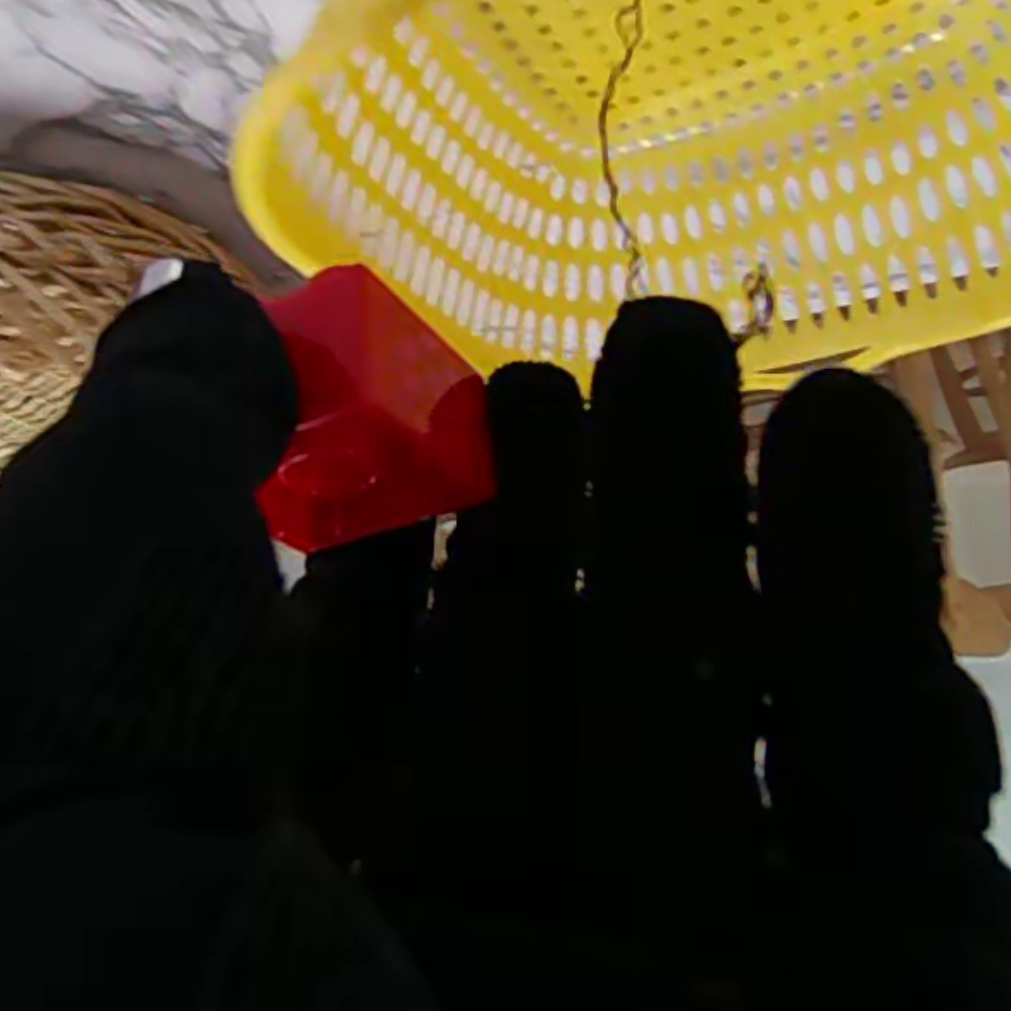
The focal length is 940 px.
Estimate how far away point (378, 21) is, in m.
0.136
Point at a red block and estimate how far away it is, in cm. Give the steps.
Location: (390, 462)
Edges: (352, 265), (380, 531)
Apparent size = sqrt((380 - 352)**2 + (531 - 265)**2) = 267 px
True size ~ 3.5 cm
Depth = focal length * true size / apparent size = 940 * 3.5 / 267 = 12.3 cm
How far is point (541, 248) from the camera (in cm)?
25.7
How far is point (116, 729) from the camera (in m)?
0.061
